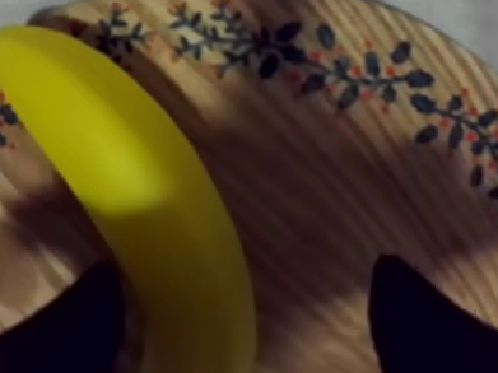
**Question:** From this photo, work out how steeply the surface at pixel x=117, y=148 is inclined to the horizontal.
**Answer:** About 13°.

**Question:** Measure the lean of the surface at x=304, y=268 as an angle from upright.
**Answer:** About 90°.

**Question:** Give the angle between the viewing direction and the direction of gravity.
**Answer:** About 14°.

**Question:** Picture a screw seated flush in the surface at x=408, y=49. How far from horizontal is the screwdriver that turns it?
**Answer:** About 86°.

